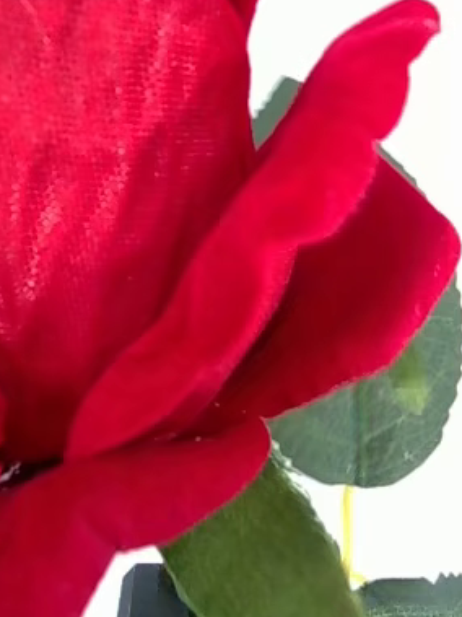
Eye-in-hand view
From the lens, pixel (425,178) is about 0.26 metres away.
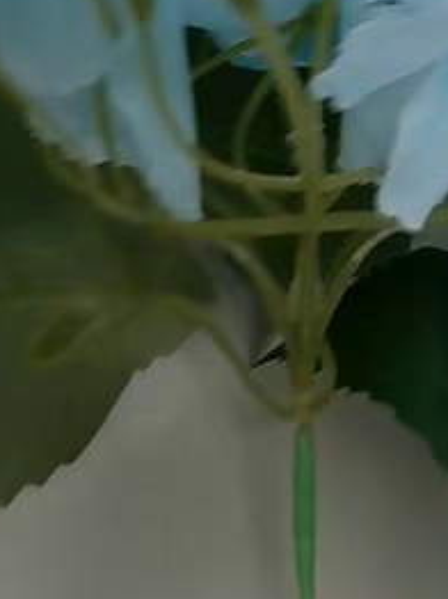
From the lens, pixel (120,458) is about 0.17 metres away.
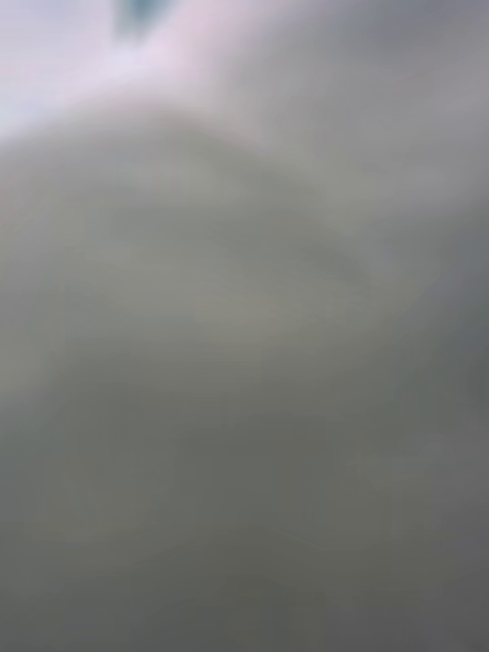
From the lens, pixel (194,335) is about 0.31 metres away.
